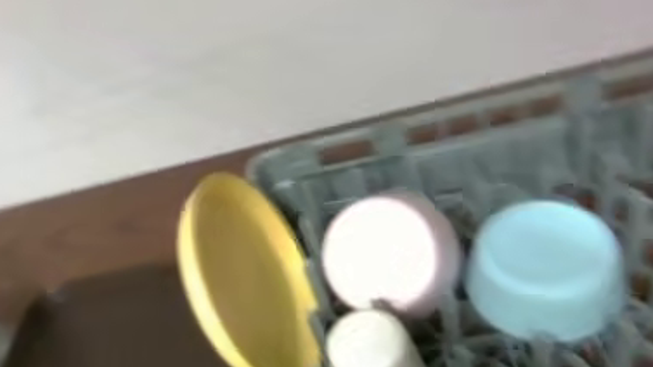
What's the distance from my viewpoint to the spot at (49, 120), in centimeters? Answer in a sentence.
The camera's distance to the spot at (49, 120) comes out to 74.6 centimetres.
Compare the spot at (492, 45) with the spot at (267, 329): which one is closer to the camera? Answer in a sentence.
In this photo, of the spot at (492, 45) and the spot at (267, 329), the one closer to the camera is the spot at (267, 329).
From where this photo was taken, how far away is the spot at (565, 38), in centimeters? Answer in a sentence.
Along the camera's viewing axis, the spot at (565, 38) is 72.4 centimetres out.
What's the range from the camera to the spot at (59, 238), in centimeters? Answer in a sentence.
The spot at (59, 238) lies at roughly 74.3 centimetres from the camera.
